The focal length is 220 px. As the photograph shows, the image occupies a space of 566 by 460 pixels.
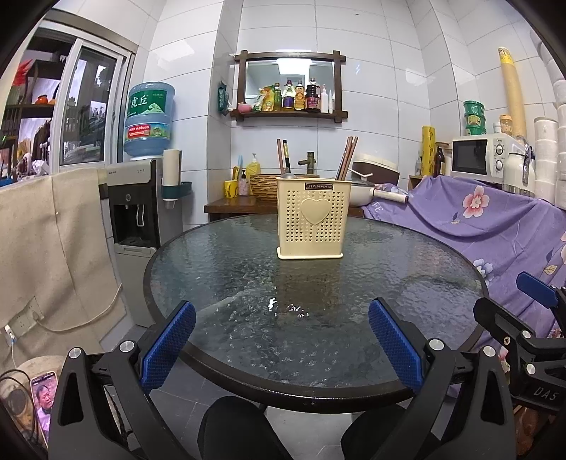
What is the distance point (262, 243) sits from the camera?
20.39 inches

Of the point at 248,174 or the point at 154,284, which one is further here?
the point at 248,174

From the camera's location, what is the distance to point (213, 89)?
0.950 meters

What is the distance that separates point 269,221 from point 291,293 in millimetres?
449

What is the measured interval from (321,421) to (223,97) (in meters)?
1.688

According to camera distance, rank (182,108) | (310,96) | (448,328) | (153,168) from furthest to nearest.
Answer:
(310,96) > (182,108) > (153,168) > (448,328)

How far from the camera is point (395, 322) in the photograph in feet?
0.274

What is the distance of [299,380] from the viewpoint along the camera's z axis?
0.167 metres

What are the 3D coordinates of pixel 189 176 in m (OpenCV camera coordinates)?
(-0.503, -0.335, 1.067)

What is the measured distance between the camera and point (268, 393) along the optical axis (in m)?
0.149

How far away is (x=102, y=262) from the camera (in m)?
0.826

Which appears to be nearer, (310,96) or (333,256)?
(333,256)

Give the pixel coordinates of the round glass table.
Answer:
(219, 269)

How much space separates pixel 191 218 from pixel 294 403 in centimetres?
114.9

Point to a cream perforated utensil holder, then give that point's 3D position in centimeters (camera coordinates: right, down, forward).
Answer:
(311, 217), at (5.3, -3.8, 40.2)

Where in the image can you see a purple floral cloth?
[495, 219]

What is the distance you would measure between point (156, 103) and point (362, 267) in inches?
43.05

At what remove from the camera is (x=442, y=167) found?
3.293ft

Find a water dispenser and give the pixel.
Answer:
(136, 208)

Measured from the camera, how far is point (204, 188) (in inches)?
42.71

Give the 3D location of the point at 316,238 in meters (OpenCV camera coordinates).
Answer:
(0.066, 0.000, 0.418)
